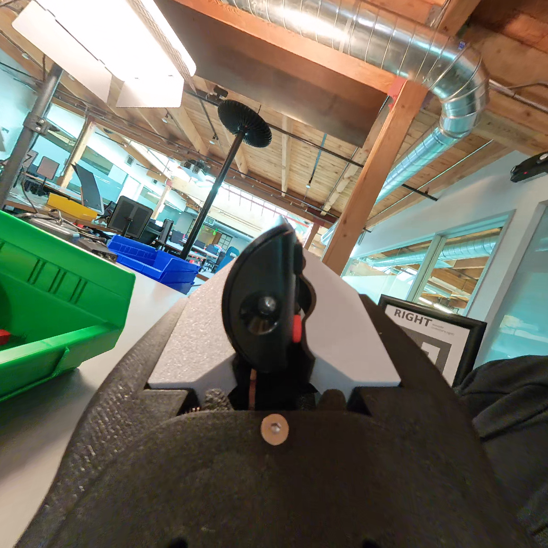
How far back from the surface at (350, 340) is the surface at (539, 391) along the optical axis, in centimetres? Tell me briefly. Answer: 17.6 centimeters, approximately.
Work out how far the surface at (276, 126) is from the camera's viewpoint. Use centimetres. Answer in a sentence. Answer: That's 348.3 centimeters.
For the log: distance between the surface at (223, 341) and the surface at (242, 382), in centimetres? Answer in a sentence. Answer: The distance is about 1.7 centimeters.
Is the surface at (242, 382) more than 19 centimeters from where the picture was taken? Answer yes or no. Answer: no
